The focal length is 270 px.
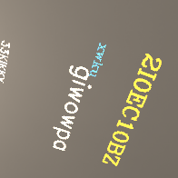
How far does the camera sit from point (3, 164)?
16.0cm

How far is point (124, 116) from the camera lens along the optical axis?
0.465ft

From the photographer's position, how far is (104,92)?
0.139m

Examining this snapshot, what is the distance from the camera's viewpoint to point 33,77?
14.1cm
